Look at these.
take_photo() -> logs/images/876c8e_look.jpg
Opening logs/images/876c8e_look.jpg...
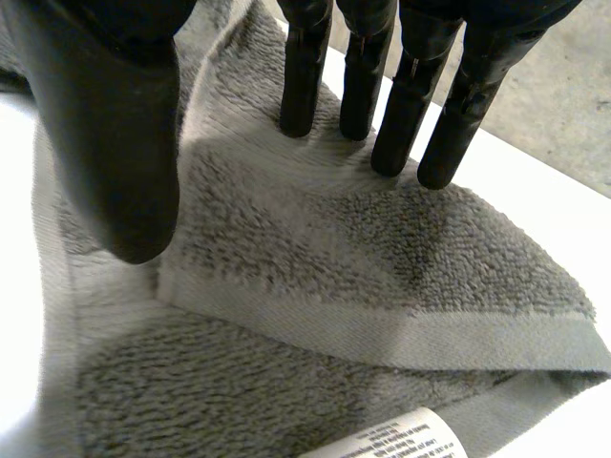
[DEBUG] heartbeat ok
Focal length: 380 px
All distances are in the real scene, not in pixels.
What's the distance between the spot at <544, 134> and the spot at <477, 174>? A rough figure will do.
18 cm.
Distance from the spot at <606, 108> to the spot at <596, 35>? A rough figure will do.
10 cm.
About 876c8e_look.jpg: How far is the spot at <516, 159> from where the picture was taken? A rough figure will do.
56 cm.
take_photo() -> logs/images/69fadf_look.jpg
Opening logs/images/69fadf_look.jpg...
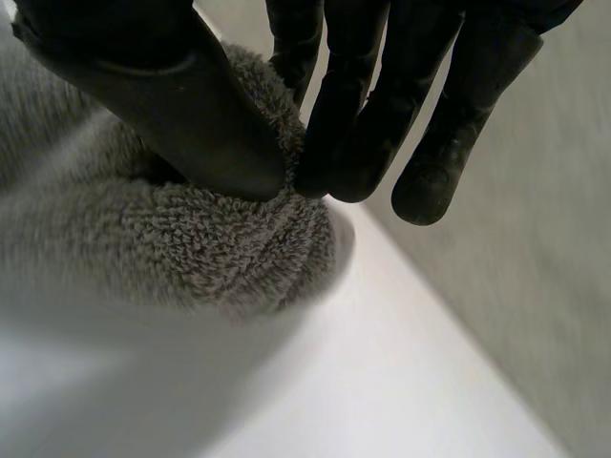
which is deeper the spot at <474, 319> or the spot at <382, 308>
The spot at <474, 319>.
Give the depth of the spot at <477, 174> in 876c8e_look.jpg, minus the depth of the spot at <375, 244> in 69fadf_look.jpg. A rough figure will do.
-9 cm.
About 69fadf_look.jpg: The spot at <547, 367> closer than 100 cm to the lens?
Yes.
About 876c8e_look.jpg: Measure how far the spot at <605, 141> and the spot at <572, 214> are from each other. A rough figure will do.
13 cm.
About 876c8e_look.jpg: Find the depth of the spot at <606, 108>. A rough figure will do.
53 cm.
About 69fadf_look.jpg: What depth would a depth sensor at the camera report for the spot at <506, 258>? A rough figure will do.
54 cm.
